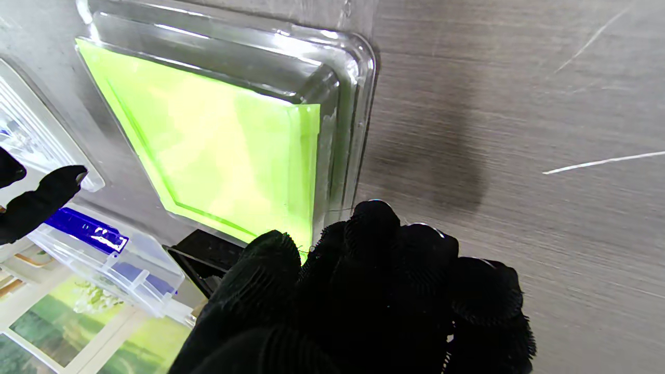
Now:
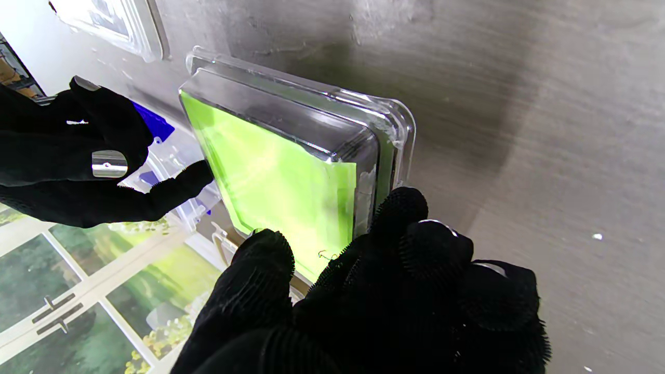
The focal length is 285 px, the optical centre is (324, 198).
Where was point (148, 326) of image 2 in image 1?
out of view
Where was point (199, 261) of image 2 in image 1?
[175, 326]
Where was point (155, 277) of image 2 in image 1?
[134, 354]
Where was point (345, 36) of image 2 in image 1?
hidden
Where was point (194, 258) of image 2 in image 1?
[169, 325]
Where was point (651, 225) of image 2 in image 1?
hidden
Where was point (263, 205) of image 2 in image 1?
hidden
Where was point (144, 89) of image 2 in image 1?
[90, 200]
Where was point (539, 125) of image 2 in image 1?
hidden
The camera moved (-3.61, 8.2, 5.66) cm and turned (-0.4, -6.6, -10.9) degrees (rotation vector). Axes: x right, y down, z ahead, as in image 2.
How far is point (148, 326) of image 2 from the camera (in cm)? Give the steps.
Match in image 1: out of view, so can't triangulate
Depth by eye ≈ 48.4 cm
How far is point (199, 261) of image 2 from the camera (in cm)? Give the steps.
Match in image 1: (175, 326)
Lens distortion: small
Corrected for the turn = (175, 326) rotated by (0.4, 6.6, 10.9) degrees = (195, 291)
Disparity in y = 291 - 261 = 30 px
Pixels from centre = 291 - 198 = 93 px
Depth = (focal length · move down - pixels from centre · move ahead) / disparity = (285 · 8.2 - 93 · 5.66) / 30 = (2337 - 526.38) / 30 = 1810.62 / 30 = 60.4 cm
